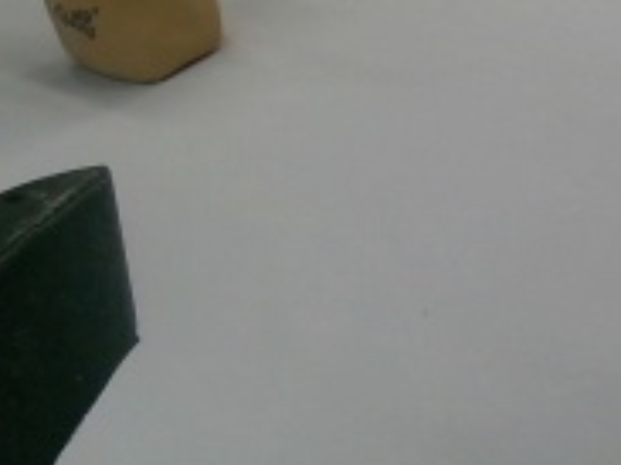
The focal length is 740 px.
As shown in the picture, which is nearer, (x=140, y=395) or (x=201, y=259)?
(x=140, y=395)

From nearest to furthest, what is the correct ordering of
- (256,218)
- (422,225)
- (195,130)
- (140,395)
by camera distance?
(140,395), (422,225), (256,218), (195,130)

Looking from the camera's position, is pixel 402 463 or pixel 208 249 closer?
pixel 402 463

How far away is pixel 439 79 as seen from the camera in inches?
12.76

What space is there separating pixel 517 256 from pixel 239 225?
0.10m

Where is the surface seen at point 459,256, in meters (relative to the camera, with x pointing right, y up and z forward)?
(0.047, -0.008, 0.229)

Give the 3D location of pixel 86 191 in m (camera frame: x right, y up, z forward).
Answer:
(-0.024, 0.005, 0.089)

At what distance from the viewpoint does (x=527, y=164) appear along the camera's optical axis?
259 mm

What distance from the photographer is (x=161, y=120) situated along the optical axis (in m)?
0.34

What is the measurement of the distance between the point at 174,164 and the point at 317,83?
0.08 meters

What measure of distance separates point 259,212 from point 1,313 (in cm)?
19.8

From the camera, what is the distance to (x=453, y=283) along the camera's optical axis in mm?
220

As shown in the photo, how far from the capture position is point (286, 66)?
365 millimetres

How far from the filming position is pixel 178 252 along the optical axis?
26.2cm

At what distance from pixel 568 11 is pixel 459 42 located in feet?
0.20

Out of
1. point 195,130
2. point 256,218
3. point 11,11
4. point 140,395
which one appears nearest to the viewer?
point 140,395

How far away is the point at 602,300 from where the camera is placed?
0.20 meters

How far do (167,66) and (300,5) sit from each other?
0.311ft

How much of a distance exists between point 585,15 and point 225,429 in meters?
0.27

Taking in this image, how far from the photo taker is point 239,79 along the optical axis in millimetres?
361

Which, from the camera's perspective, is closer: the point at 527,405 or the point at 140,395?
the point at 527,405

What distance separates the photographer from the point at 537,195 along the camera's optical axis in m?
0.24

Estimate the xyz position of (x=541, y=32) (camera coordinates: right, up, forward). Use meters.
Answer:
(0.112, 0.098, 0.344)
